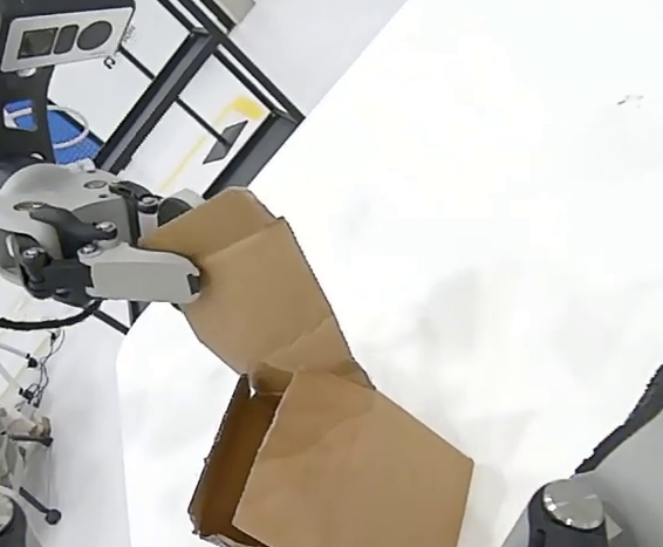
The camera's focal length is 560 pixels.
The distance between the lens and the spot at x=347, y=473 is 8.9 inches.
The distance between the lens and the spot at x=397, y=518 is 9.3 inches.
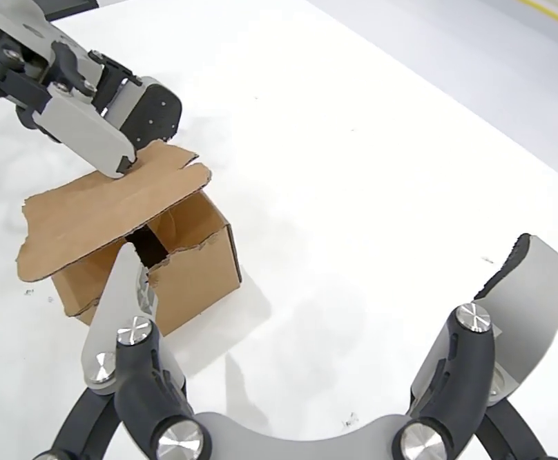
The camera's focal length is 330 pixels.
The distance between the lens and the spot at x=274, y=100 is 14.1 inches.
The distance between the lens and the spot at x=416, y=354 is 8.7 inches.
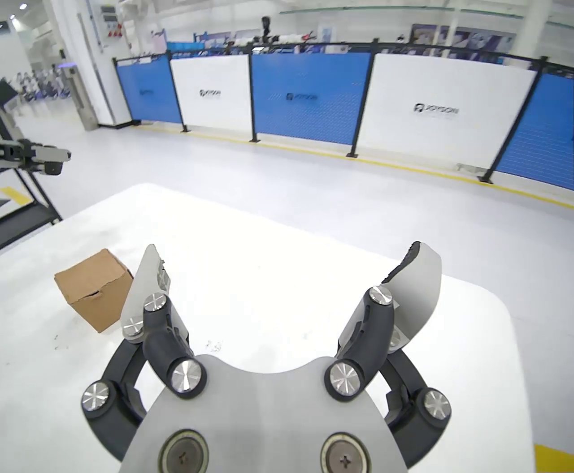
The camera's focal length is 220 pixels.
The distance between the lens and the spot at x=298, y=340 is 12.7 inches.
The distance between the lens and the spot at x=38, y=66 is 137.8 inches.
